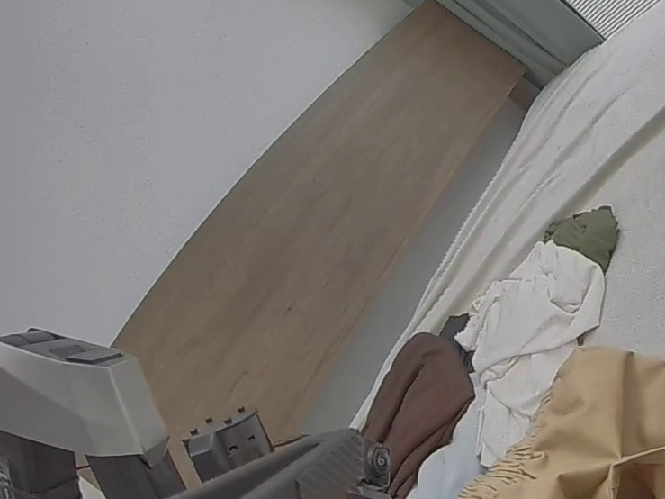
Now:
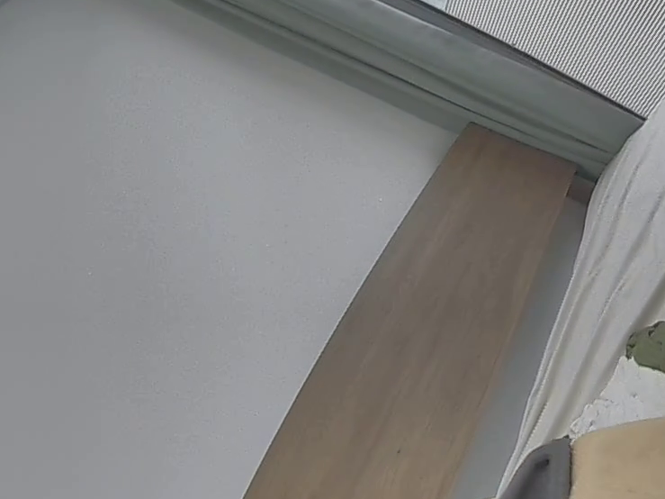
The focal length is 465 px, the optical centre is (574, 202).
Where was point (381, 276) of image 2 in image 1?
[305, 129]
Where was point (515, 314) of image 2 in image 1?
[433, 197]
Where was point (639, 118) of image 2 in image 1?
[599, 36]
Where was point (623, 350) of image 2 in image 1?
[540, 237]
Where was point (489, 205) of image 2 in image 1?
[430, 84]
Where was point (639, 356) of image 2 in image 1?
[559, 238]
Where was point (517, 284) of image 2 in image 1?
[442, 168]
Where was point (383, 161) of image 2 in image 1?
[332, 17]
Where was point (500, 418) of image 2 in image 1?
[398, 296]
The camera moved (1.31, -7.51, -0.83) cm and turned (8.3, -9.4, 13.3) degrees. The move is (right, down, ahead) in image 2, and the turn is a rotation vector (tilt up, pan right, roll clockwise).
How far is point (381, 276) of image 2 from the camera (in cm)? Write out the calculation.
In image 1: (305, 129)
Lens distortion: too large to triangulate
Depth ≈ 111.0 cm
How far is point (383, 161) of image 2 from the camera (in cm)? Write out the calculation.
In image 1: (332, 17)
Lens distortion: too large to triangulate
Depth ≈ 138.6 cm
